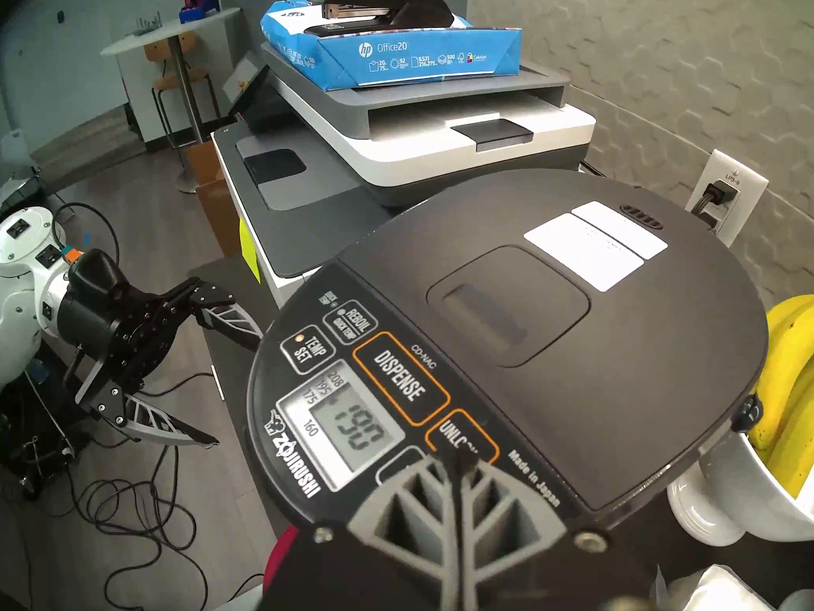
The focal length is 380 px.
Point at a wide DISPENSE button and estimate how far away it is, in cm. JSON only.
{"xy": [400, 378], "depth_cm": 14.6}
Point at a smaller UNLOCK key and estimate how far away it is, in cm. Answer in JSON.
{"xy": [459, 437], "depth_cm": 13.4}
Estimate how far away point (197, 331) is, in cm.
168.2
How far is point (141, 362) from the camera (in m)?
0.289
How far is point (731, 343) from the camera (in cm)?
17.0
